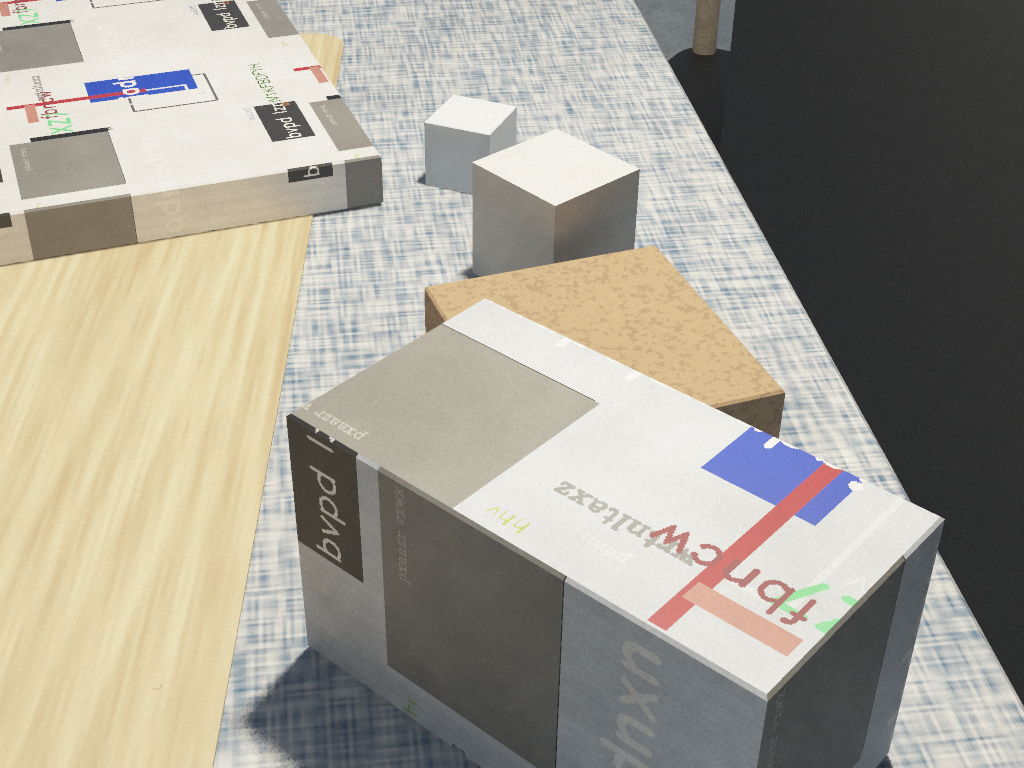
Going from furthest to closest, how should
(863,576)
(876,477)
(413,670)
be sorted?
(876,477), (413,670), (863,576)

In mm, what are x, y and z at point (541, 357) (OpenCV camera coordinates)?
(7, -6, 351)

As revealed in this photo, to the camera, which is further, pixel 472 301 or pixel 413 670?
pixel 472 301

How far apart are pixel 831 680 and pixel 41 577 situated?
0.703ft

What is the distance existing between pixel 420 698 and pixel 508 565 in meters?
0.064

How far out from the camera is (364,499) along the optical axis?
12.80 inches

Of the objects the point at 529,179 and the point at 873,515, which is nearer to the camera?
the point at 873,515

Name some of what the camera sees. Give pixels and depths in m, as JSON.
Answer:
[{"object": "block", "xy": [550, 204], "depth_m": 0.476}]

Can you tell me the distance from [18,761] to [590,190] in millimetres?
250

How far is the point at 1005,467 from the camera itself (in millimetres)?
689

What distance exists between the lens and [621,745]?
0.987ft

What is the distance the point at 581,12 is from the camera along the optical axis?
0.727 m

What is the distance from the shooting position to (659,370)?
1.399 feet

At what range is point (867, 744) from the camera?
33.0 centimetres

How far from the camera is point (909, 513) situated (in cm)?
30.6

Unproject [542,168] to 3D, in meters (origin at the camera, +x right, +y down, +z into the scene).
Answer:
(0.010, -0.072, 0.496)

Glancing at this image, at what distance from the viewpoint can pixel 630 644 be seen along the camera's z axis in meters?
0.284

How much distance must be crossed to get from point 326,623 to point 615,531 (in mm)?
95
